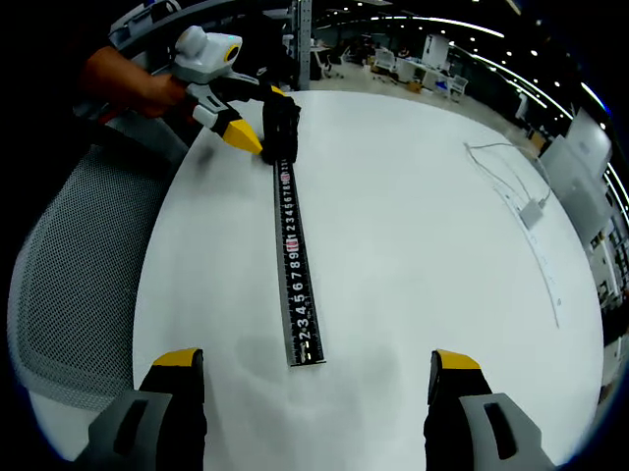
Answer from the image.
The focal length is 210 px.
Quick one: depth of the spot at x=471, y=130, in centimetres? 41.5
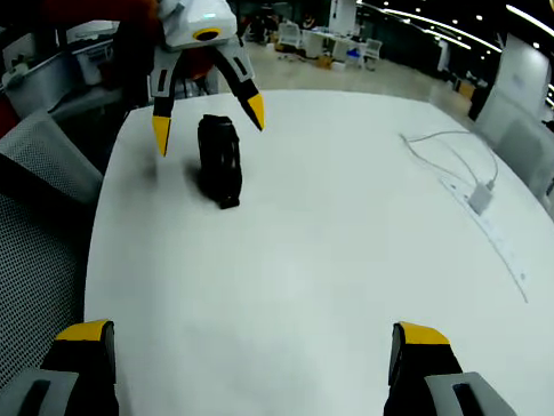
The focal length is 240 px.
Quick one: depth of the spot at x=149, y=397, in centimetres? 13.1
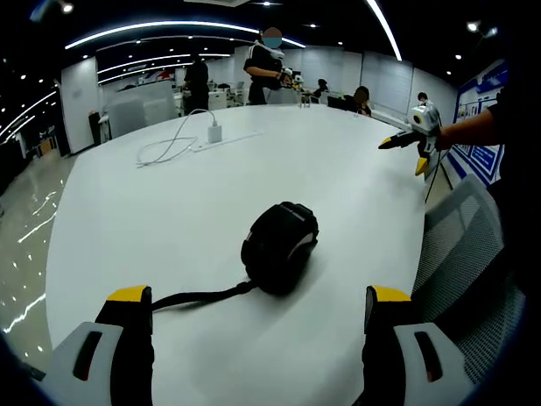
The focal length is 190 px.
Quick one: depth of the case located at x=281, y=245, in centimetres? 15.7
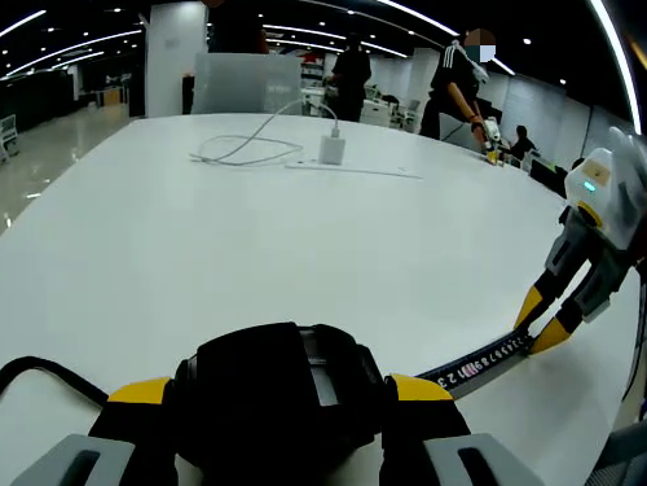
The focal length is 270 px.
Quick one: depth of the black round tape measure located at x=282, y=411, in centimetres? 6.6
